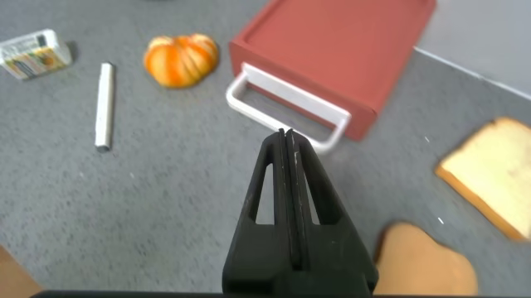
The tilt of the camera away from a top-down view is 26°.
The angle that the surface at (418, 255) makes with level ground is 1°.
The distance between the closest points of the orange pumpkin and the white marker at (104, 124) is 5 centimeters.
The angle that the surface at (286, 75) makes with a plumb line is 5°.
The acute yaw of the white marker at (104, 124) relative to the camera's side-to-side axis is 79°.
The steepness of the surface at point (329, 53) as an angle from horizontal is 2°.
